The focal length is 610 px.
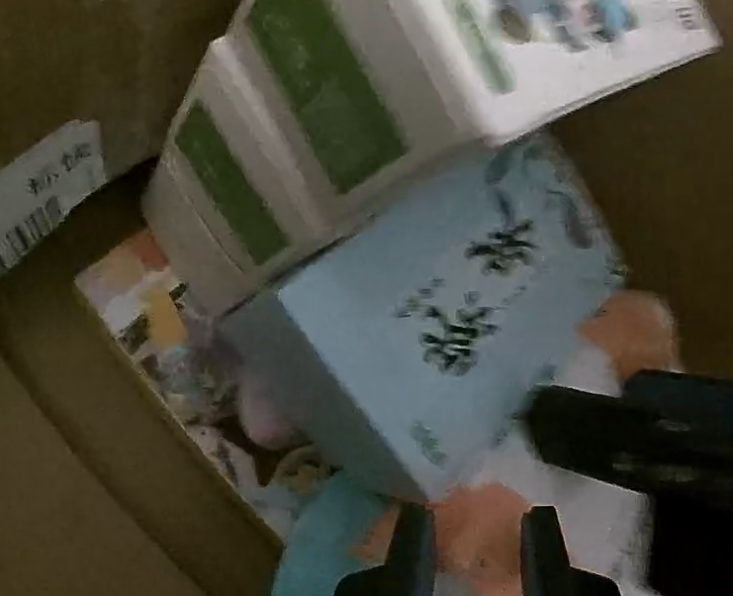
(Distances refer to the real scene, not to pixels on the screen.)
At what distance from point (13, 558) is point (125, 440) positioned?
63 millimetres

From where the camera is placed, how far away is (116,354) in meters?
0.214

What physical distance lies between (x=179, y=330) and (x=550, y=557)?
0.544ft

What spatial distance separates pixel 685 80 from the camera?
0.207 meters

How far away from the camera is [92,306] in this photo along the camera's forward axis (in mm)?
211

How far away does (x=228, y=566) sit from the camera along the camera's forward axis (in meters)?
0.213

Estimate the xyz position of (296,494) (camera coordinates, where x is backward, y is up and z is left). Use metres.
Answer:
(-0.223, -0.073, 0.028)

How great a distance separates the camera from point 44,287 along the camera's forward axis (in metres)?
0.207

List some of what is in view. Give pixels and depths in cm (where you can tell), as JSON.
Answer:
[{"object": "colourful printed packet", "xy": [156, 325], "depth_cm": 22.0}, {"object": "tissue pack", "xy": [478, 538]}]

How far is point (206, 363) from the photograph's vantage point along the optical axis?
0.732 ft

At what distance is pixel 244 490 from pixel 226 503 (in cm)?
1.1

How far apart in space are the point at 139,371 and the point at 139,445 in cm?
2.7

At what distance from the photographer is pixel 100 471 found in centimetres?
20.2

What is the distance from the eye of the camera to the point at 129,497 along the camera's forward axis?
0.204 m

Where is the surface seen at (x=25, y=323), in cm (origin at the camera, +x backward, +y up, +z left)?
(-20.1, -0.5, 12.8)
